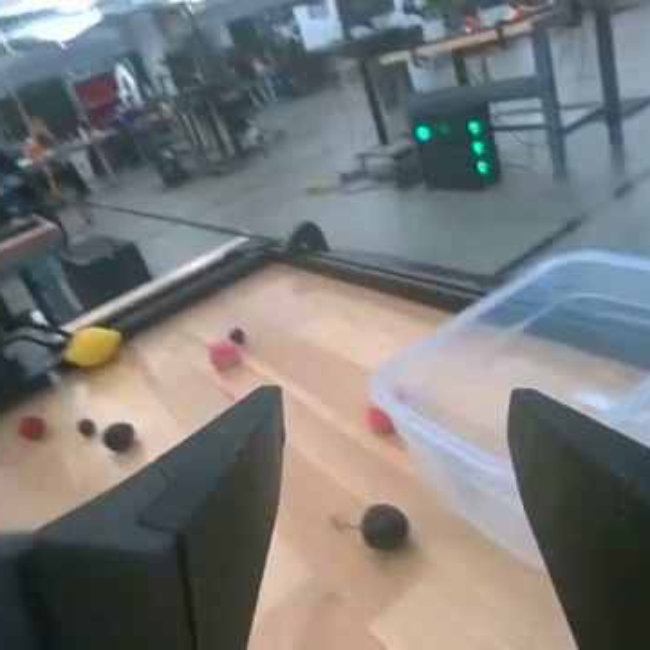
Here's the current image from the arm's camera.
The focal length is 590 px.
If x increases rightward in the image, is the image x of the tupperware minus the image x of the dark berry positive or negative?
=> positive
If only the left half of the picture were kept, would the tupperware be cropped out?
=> yes
